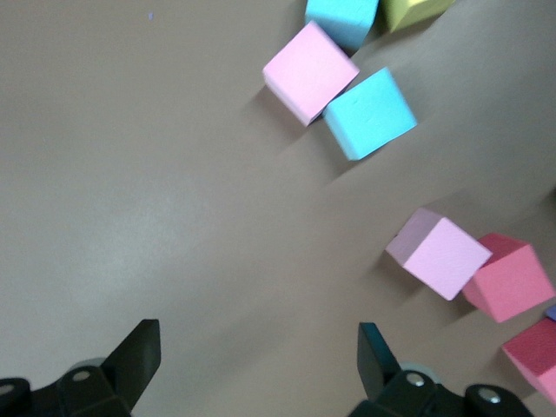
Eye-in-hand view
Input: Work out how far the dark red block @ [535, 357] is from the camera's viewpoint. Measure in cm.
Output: 34.9 cm.
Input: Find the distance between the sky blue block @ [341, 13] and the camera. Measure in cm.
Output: 29.0 cm.
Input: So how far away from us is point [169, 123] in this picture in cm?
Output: 37.1 cm.
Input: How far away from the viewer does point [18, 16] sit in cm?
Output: 36.2 cm.
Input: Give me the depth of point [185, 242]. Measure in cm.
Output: 39.0 cm.
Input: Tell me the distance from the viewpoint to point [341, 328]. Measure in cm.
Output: 39.6 cm.
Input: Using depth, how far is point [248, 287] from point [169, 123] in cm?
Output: 20.5 cm.
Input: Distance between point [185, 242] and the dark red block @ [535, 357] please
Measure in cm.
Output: 39.6 cm.
